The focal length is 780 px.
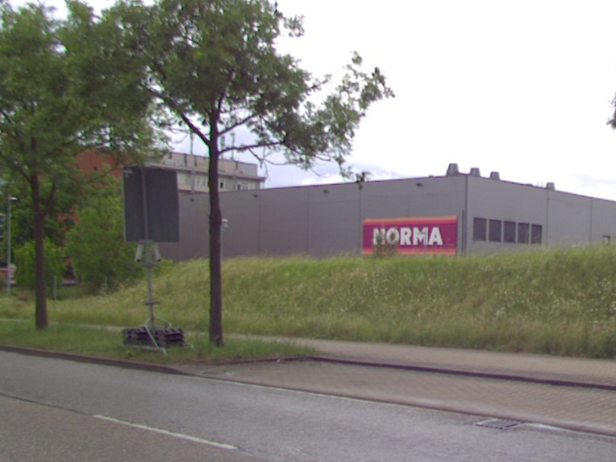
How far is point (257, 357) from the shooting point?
15945 mm

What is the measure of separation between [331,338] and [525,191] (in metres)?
60.3

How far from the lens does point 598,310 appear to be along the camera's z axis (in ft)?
56.4

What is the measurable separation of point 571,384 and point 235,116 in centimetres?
773

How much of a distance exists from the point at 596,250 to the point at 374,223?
189 feet

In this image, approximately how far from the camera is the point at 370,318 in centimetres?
2233

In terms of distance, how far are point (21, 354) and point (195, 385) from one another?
341 inches

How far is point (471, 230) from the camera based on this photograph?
7002cm

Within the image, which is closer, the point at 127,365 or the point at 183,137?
the point at 127,365

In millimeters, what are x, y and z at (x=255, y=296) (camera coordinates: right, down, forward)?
(-1844, 2337, 29185)

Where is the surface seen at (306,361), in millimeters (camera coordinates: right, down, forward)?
(9, 2557, 15749)

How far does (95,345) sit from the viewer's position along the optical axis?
20.5m

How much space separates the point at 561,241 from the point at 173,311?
50.0 ft

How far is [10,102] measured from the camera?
22.1 m

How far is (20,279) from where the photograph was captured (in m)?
66.0

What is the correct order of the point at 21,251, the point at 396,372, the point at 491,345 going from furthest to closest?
the point at 21,251, the point at 491,345, the point at 396,372

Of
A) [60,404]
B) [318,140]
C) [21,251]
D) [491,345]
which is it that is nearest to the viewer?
[60,404]

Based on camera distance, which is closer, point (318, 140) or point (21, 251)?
point (318, 140)

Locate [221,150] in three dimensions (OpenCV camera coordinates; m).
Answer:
(-1.69, -1.61, 16.68)

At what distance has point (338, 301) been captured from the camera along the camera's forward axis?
2481 centimetres

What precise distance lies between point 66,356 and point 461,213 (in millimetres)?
54668

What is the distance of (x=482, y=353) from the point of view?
16.0 meters

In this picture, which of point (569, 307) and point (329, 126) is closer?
point (329, 126)
